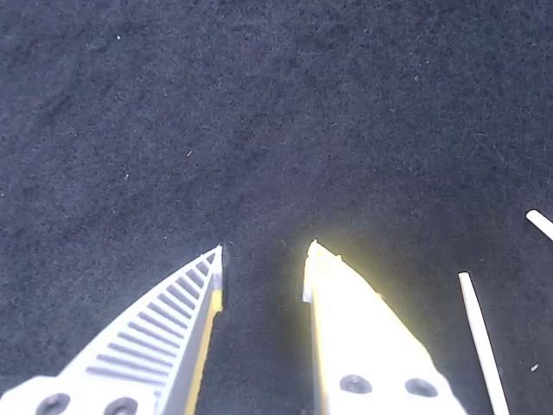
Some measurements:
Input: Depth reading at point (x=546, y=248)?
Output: ~170 mm
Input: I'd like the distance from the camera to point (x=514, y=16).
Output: ~172 mm
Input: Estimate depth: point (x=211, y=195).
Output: ~160 mm
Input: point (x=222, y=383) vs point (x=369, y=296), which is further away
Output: point (x=222, y=383)
